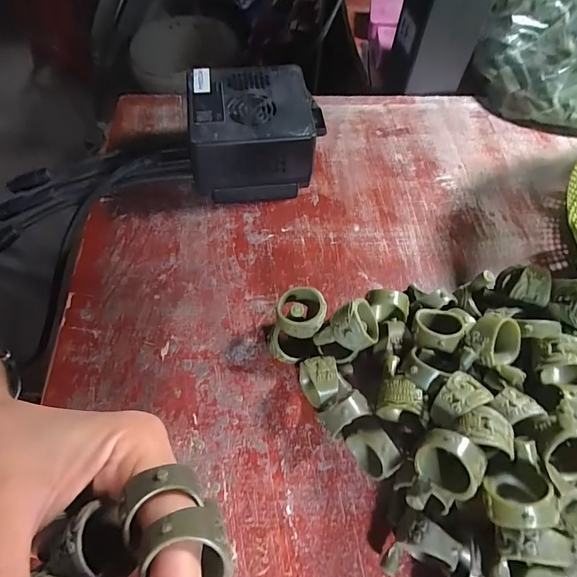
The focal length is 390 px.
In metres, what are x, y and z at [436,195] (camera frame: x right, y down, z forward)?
(0.105, -0.065, 0.287)

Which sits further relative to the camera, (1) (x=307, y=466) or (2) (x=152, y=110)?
(2) (x=152, y=110)

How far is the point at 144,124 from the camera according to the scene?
0.314m

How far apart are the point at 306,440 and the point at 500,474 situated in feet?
0.286

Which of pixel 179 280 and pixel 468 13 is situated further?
pixel 468 13

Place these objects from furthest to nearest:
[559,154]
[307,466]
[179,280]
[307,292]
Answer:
[559,154] → [179,280] → [307,292] → [307,466]

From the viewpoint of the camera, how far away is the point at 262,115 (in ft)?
0.818

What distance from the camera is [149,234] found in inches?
10.20

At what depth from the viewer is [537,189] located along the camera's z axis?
29.4 centimetres

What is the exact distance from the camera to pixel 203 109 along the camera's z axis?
0.248 meters

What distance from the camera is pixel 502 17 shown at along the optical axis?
314 millimetres

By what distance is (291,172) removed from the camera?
264mm

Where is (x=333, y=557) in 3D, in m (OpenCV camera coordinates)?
(0.020, 0.122, 0.168)

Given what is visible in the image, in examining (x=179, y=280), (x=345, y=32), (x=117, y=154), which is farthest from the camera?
(x=345, y=32)

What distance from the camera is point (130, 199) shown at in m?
0.272

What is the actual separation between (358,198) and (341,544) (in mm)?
213

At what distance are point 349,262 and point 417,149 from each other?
122 millimetres

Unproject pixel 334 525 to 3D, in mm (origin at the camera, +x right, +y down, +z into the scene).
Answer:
(22, 111, 175)

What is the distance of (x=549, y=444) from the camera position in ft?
0.494

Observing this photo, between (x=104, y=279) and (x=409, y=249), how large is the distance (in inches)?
7.69

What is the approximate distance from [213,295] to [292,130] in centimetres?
10.9

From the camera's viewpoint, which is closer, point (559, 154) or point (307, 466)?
point (307, 466)

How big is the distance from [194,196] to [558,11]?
0.958 ft
